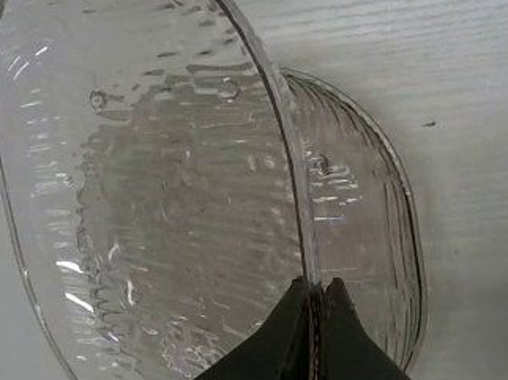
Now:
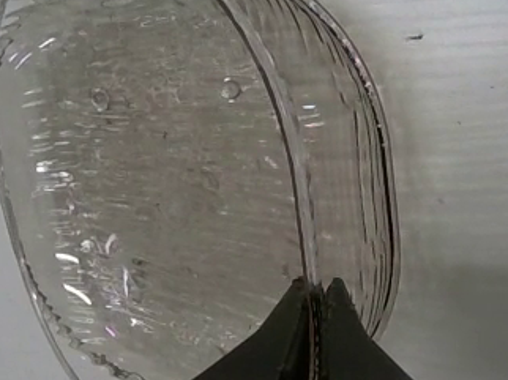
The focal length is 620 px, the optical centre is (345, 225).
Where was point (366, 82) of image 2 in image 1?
[394, 159]
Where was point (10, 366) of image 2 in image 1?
out of view
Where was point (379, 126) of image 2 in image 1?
[406, 194]
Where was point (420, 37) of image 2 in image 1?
[433, 123]
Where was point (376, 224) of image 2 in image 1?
[405, 274]
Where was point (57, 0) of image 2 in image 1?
moved
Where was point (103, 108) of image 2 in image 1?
moved
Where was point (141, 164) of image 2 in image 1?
moved
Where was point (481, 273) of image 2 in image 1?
[493, 310]
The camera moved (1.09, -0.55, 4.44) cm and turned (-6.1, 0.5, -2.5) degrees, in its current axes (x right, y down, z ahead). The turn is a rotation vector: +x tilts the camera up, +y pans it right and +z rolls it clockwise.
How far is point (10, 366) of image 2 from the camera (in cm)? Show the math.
Same point in image 1: out of view, so can't triangulate
Depth ≈ 27.3 cm
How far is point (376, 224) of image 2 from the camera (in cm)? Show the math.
Same point in image 1: (405, 274)
Lens distortion: small
With the camera's turn undone = (405, 274) rotated by (6.1, -0.5, 2.5) degrees = (399, 210)
Shift in x = 399 − 376 = 23 px
Pixels from centre = 399 − 345 = 54 px
Depth = (focal length × move right − pixels from centre × move ahead) ÷ shift = (620 × 1.09 − 54 × 4.44) ÷ 23 = (675.8 − 239.76) ÷ 23 = 436.04 ÷ 23 = 19.0 cm
